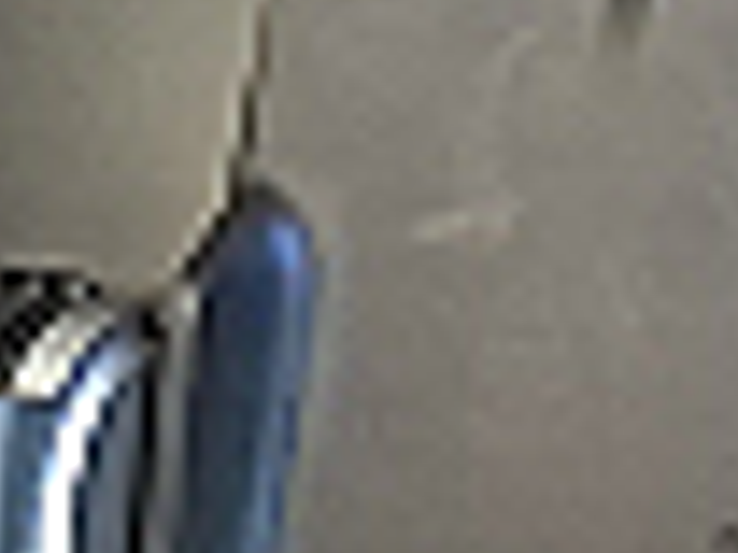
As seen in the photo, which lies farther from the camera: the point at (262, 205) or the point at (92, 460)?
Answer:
the point at (262, 205)
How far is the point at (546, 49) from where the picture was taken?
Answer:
43.6 cm
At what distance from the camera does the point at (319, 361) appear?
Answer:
43.6 cm
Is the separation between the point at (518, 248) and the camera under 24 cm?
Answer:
no
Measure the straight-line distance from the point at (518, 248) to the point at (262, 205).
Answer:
9.0 cm
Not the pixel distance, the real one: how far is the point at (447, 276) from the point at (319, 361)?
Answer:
5.2 cm
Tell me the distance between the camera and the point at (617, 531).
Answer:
40.6 cm
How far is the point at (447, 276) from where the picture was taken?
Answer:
43.3 cm
